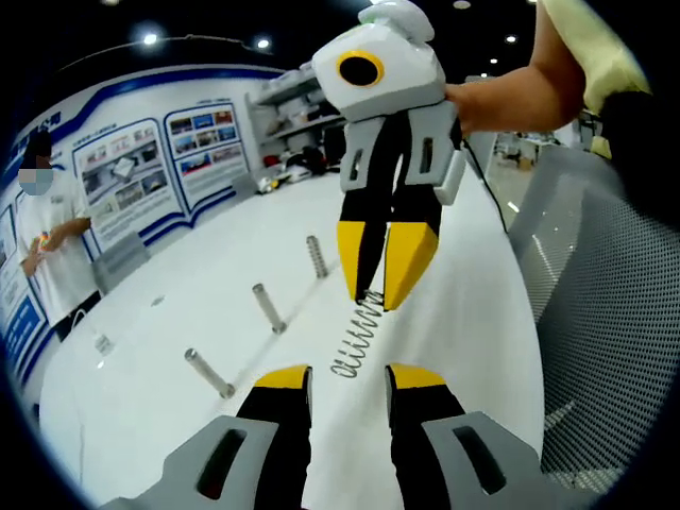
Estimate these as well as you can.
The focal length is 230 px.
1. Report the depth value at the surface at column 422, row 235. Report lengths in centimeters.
10.5 cm
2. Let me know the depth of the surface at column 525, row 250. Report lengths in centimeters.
26.6 cm
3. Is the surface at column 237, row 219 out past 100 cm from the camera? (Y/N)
N
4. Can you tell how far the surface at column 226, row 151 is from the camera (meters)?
2.109 m
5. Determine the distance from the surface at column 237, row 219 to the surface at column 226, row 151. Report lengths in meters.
1.955 m
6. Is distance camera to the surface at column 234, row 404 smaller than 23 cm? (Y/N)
Y
